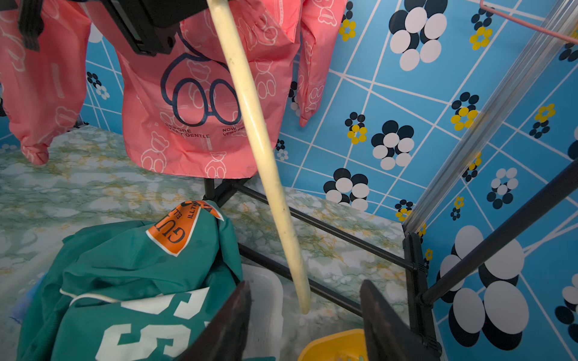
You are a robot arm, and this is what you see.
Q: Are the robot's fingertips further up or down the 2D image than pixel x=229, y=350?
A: up
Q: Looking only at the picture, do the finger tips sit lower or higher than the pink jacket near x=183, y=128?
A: lower
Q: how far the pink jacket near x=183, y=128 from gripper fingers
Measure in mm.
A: 305 millimeters
